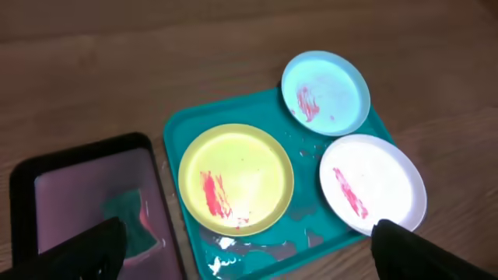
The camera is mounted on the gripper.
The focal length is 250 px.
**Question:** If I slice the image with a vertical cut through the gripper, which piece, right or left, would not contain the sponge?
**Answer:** right

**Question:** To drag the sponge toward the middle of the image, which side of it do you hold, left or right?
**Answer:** right

